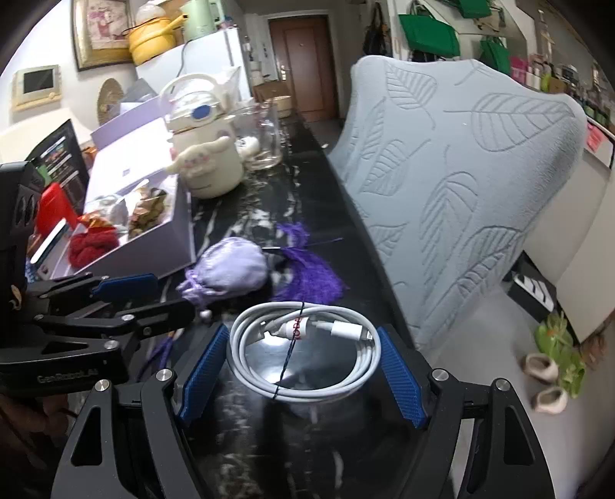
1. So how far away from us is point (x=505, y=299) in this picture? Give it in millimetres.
That's 884 mm.
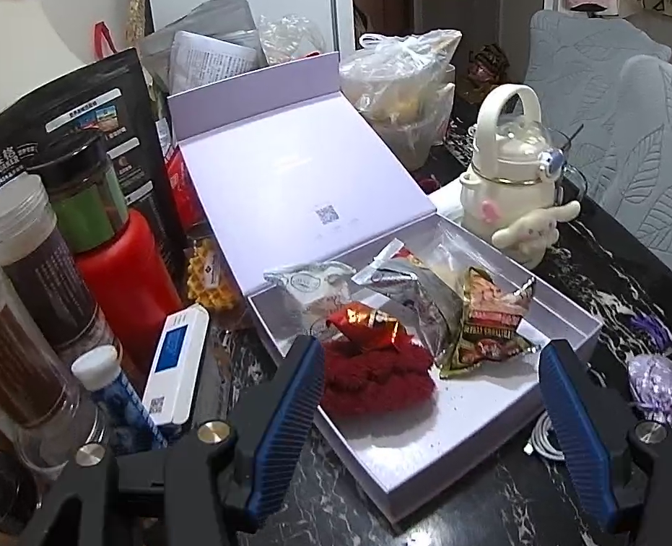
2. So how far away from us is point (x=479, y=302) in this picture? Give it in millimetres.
That's 354 mm.
